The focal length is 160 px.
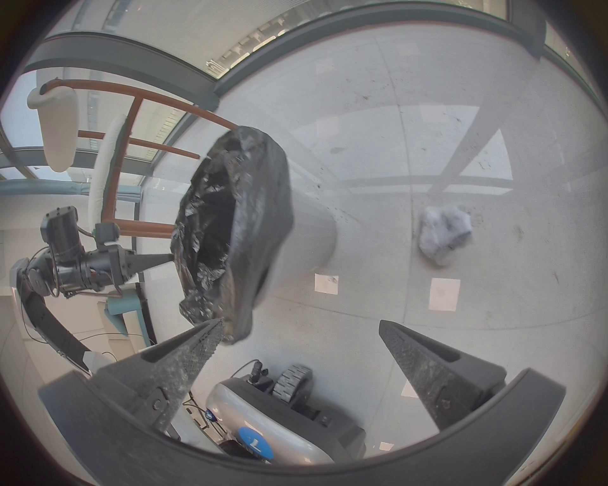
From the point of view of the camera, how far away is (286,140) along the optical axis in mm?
441

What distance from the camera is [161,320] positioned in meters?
1.357

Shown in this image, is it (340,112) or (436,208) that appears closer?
(436,208)

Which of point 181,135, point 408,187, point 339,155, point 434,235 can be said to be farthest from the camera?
point 181,135

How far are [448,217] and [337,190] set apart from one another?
0.243 meters

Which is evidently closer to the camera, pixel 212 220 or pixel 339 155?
pixel 212 220

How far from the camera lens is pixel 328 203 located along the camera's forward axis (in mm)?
387

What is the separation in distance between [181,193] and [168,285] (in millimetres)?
754

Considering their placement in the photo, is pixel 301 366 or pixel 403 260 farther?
pixel 301 366

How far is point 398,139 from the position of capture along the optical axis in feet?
0.971

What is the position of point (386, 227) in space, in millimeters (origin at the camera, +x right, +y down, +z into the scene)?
(175, -38, 325)

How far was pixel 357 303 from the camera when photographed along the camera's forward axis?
0.360 m

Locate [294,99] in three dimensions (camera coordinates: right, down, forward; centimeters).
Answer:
(-3.3, -47.5, 42.2)

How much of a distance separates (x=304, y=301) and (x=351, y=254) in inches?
7.23

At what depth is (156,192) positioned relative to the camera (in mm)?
1186

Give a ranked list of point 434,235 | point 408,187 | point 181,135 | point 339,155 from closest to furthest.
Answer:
point 434,235, point 408,187, point 339,155, point 181,135

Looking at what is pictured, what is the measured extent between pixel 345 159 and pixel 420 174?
0.571 feet

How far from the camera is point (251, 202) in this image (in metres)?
0.137

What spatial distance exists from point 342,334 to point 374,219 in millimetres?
293

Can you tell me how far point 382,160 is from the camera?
0.319 metres

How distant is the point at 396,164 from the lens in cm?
30.4

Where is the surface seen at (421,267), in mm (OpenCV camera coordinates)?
(240, 45, 291)

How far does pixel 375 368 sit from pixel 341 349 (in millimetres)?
102
